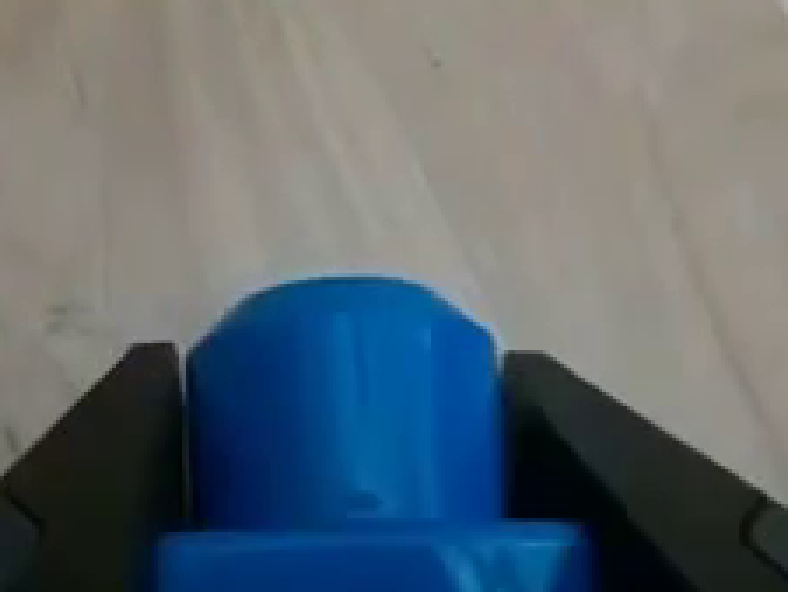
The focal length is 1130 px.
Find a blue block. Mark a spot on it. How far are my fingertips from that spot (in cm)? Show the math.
Where the fingertips would meet: at (349, 392), depth ≈ 10.9 cm
Blue block: at (341, 513), depth ≈ 8.2 cm
Ahead = object depth − fingertip depth = 8.2 − 10.9 = -2.7 cm
Right of the fingertips ≈ -0.3 cm
Down from the fingertips ≈ 0.4 cm
Straight-line distance = √(ahead² + right² + down²) = √((-2.7)² + (-0.3)² + 0.4²) = 2.7 cm
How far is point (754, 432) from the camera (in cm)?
10.1
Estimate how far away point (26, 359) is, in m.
0.10
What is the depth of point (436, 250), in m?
0.11
